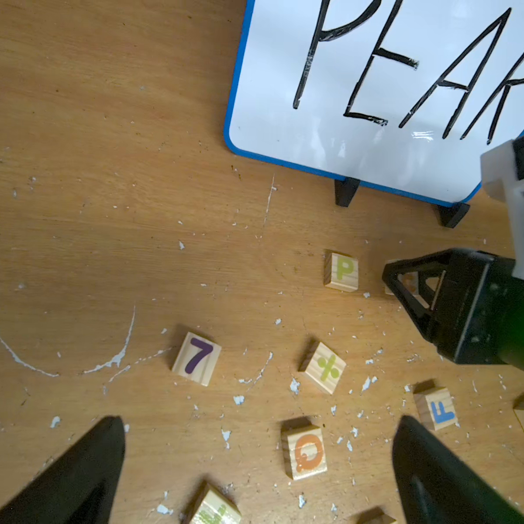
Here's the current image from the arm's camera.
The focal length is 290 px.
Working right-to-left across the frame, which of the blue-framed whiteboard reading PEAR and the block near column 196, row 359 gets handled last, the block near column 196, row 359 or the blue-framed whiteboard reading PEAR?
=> The block
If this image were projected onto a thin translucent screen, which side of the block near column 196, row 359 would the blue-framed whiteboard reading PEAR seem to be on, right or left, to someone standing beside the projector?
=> Right
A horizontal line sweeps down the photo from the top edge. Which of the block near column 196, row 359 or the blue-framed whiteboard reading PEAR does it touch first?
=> The blue-framed whiteboard reading PEAR
